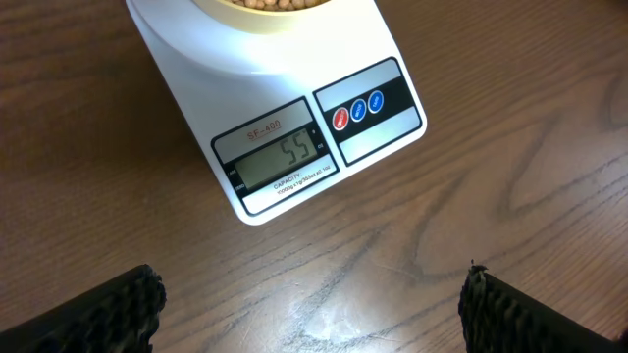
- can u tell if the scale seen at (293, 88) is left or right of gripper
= left
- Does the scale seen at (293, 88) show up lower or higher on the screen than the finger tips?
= higher
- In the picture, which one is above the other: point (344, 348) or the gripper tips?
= the gripper tips
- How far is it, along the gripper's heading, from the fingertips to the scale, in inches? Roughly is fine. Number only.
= 6
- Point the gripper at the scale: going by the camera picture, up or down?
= up
